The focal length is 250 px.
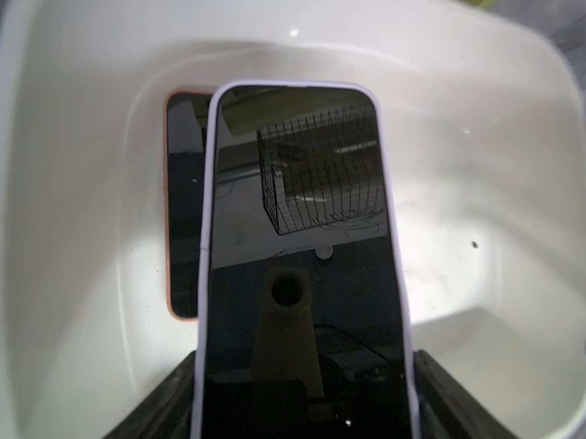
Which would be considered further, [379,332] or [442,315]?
[442,315]

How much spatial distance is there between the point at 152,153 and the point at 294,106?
12.6 cm

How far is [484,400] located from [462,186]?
18.3 cm

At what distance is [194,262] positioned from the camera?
0.569 feet

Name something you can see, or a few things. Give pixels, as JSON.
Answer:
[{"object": "off-white plastic storage box", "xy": [71, 183]}, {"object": "lilac-cased black-screen phone", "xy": [300, 183]}]

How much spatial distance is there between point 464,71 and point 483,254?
164 millimetres

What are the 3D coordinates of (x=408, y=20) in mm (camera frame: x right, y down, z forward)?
(79, -127, 164)

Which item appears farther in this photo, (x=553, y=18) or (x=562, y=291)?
(x=553, y=18)

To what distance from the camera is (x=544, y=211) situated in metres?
0.197

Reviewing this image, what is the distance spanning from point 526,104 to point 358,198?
0.703 ft

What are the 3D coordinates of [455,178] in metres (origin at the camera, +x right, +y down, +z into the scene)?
(0.162, -0.038, 0.236)

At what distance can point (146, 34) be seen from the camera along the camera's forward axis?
14.1cm

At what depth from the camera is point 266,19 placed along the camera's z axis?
15.0 cm

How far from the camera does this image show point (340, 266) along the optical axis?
0.089 m

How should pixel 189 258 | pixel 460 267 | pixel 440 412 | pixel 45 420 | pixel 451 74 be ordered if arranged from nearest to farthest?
1. pixel 440 412
2. pixel 45 420
3. pixel 189 258
4. pixel 451 74
5. pixel 460 267

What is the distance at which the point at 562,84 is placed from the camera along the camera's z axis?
175mm

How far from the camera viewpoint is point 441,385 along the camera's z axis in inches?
2.70

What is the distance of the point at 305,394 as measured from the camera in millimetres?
78
